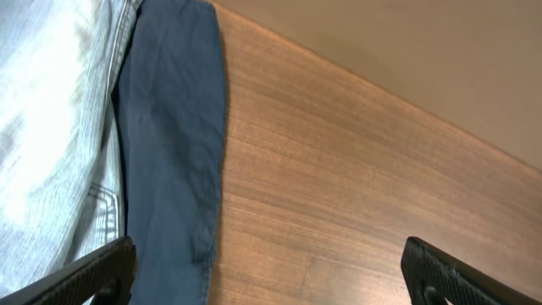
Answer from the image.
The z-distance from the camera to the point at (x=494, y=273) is 16.6 in.
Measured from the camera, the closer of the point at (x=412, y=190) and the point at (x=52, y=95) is the point at (x=52, y=95).
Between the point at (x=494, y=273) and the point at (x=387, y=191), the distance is 8.8 in.
